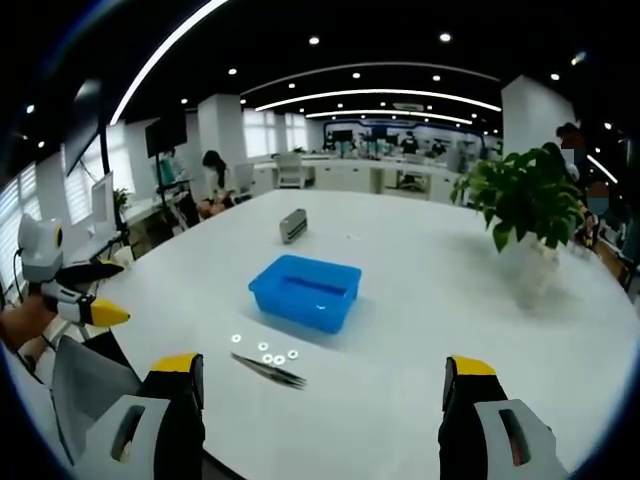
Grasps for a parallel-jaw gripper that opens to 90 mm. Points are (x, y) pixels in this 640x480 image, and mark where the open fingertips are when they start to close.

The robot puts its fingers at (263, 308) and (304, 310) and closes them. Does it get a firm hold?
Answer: No

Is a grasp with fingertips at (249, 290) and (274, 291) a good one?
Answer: Yes

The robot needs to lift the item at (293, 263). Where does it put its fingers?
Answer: [[337, 294], [370, 297]]

